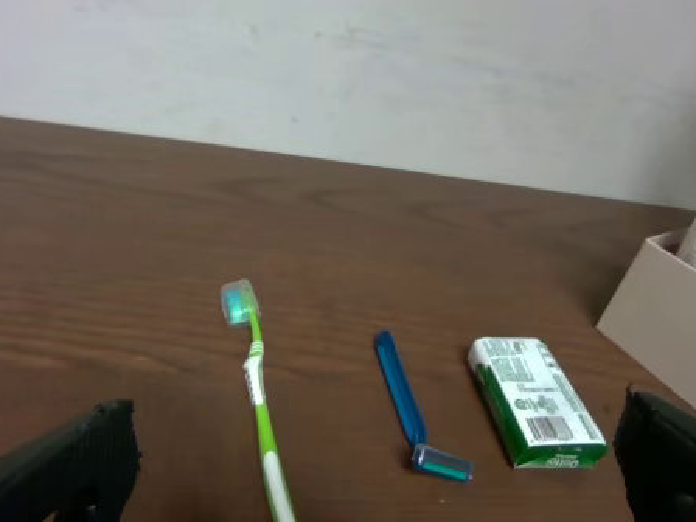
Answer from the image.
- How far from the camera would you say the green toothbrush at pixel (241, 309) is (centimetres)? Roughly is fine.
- 34cm
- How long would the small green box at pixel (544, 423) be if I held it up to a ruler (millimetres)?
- 86mm
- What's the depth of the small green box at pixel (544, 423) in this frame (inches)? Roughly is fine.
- 11in
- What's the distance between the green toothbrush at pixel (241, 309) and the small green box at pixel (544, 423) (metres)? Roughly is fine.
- 0.20m
